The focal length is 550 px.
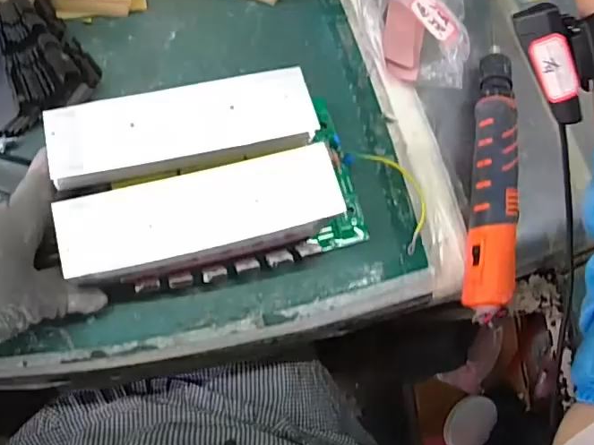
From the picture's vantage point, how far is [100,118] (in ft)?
1.03

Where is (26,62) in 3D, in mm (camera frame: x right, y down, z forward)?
(-206, -119, 372)

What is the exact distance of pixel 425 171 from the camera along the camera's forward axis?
1.487 feet

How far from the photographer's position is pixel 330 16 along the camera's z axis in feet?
1.56

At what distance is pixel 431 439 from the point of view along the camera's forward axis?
2.742 ft

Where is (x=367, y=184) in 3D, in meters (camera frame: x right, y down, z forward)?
(0.057, -0.029, 0.444)

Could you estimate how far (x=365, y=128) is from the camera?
0.45m

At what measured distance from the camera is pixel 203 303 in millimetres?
394

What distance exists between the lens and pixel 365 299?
1.386 feet

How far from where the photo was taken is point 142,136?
1.060 feet

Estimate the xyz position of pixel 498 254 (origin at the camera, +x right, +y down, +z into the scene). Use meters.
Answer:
(0.157, 0.030, 0.408)

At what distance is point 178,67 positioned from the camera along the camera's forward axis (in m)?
0.43
